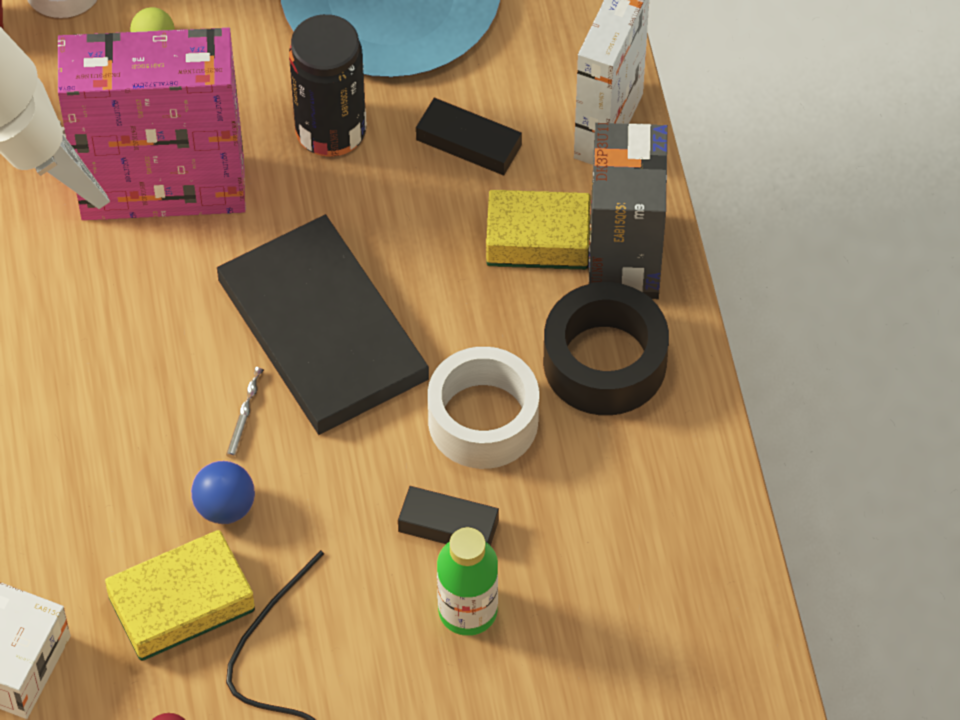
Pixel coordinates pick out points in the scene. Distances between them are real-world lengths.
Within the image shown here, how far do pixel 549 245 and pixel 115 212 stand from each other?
0.413 metres

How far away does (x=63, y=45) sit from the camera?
3052mm

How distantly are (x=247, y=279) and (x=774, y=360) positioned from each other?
1.037 m

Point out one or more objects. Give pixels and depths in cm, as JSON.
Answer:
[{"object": "ball", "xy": [223, 492], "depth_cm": 299.5}, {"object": "box", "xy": [610, 70], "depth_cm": 309.6}]

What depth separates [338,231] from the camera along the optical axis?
10.495 feet

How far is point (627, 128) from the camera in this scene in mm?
3077

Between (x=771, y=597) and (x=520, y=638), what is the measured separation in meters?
0.226

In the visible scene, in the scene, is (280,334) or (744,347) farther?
(744,347)

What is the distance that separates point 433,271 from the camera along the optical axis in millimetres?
3176

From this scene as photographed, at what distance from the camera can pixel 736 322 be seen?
4.035 meters

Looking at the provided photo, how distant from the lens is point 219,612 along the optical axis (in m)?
2.963

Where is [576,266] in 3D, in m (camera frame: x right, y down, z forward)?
(0.090, -0.088, 3.172)

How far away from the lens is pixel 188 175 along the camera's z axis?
3150 millimetres

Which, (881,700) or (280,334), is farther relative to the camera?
(881,700)

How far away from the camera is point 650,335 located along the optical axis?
3084 millimetres

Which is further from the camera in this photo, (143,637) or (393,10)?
(393,10)

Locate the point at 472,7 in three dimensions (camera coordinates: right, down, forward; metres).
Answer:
(-0.007, -0.345, 3.319)

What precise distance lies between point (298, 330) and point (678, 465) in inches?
14.58
